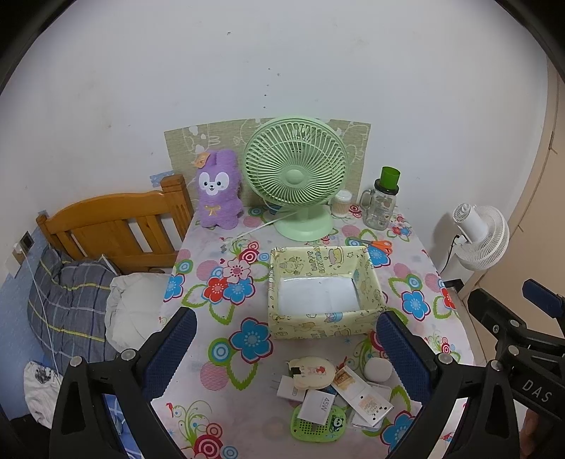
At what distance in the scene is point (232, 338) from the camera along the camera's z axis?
15.52 inches

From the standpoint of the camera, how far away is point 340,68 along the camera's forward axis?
0.408 m

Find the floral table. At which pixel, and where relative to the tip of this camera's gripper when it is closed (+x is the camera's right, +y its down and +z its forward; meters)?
[198, 374], offset (-0.163, 0.206, 0.204)

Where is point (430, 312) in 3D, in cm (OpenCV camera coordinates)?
(34.7, 15.6, 41.4)

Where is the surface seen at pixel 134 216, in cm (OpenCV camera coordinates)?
(-54.7, -11.1, 64.6)

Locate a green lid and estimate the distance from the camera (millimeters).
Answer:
(390,178), 505 millimeters

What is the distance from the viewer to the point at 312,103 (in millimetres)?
487

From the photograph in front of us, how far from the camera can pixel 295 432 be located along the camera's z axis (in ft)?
0.850

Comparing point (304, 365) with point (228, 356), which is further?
point (228, 356)

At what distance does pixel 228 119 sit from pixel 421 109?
58.4 cm

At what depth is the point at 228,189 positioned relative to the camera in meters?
0.564

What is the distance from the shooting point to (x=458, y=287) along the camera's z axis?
1233mm

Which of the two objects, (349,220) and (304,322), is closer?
(304,322)

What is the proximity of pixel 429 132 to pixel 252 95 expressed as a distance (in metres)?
0.567

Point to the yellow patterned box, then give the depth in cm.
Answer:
(321, 325), 34.1 cm

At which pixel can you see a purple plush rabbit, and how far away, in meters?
[217, 192], 0.557 meters

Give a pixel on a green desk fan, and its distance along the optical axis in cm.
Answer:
(295, 177), 40.6 cm

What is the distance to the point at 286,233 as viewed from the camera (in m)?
0.601

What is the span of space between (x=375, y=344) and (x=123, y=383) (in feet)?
1.419

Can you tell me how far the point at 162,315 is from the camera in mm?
419

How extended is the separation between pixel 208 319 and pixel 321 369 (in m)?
0.250

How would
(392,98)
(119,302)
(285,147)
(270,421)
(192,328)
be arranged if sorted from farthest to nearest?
1. (119,302)
2. (392,98)
3. (285,147)
4. (270,421)
5. (192,328)
